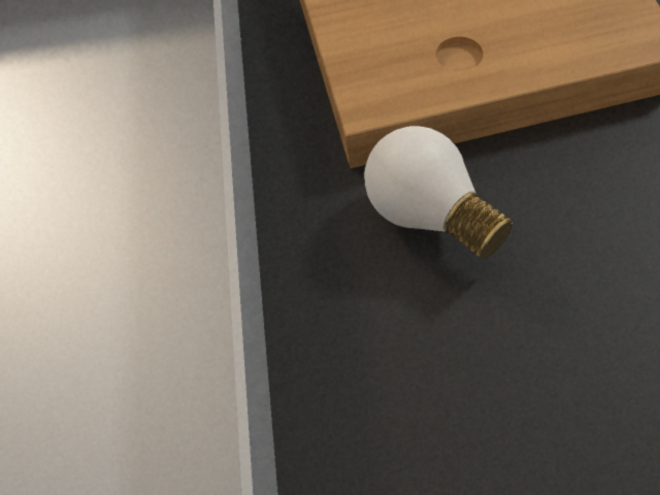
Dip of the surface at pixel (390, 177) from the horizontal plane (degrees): 44
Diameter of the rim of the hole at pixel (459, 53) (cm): 1.9
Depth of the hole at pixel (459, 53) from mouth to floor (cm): 0.3
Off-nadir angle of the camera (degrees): 32
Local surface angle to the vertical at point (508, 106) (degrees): 0
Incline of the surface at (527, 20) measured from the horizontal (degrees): 0
